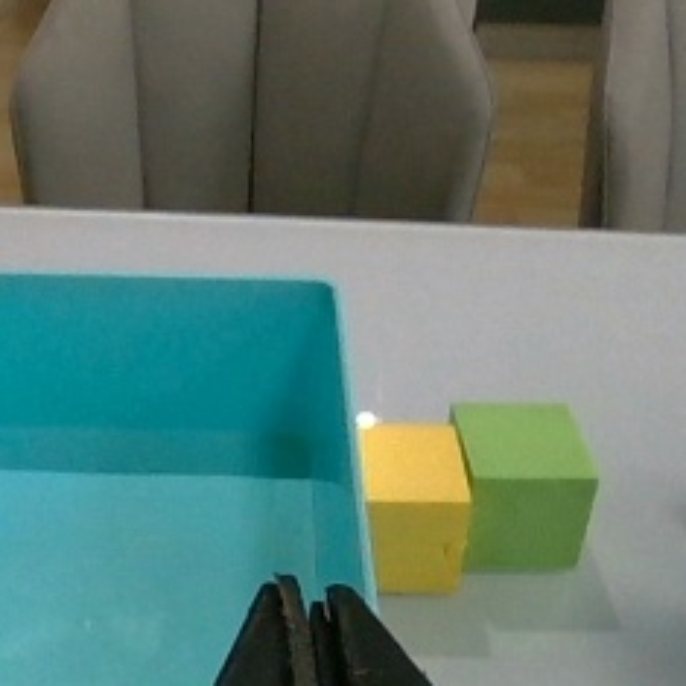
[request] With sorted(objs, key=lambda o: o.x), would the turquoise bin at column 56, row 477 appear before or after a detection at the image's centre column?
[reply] Before.
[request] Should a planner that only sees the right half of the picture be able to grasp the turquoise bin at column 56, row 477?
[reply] No.
